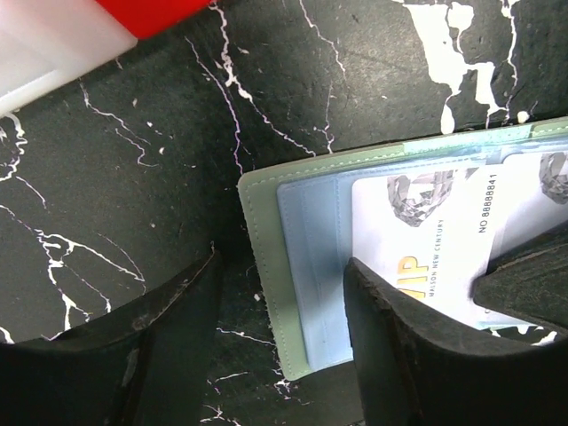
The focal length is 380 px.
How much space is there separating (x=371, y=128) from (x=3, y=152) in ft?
0.391

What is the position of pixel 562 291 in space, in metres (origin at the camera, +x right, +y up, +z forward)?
(0.099, -0.028, 0.134)

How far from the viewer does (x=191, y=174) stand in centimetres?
13.1

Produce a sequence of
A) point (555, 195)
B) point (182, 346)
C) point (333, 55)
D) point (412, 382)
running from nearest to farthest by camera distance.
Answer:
point (412, 382) → point (182, 346) → point (333, 55) → point (555, 195)

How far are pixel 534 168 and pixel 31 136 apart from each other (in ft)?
0.559

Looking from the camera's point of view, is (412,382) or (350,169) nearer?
(412,382)

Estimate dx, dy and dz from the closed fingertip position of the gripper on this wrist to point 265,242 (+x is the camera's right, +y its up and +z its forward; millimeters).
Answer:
(-5, 8, -4)

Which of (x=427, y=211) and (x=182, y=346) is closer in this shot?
(x=182, y=346)

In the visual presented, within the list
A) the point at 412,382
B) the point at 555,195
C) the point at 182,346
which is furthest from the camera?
the point at 555,195

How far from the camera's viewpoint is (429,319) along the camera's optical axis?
0.085m

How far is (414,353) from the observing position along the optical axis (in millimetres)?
65

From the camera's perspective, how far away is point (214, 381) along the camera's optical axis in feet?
0.615

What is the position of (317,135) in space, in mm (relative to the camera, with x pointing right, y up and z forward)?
(11, 26, 128)

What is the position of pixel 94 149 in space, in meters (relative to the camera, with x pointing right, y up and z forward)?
(-0.061, 0.021, 0.124)

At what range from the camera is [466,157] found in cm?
13.4

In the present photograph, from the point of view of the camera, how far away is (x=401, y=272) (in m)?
0.156

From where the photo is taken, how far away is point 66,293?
15.2 cm

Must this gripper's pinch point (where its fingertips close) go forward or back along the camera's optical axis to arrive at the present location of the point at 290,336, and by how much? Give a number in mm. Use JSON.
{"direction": "forward", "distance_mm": 21}

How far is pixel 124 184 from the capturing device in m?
0.131

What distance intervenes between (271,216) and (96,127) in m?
0.064

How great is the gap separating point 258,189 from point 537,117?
101mm

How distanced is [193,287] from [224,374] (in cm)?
9.8

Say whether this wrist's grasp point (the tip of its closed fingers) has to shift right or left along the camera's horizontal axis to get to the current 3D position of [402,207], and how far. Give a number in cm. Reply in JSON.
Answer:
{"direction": "right", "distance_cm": 4.5}

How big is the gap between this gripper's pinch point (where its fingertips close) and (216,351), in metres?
0.060

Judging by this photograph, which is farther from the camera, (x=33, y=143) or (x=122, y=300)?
(x=122, y=300)

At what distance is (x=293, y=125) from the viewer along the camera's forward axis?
126 mm

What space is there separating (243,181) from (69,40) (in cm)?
6.8
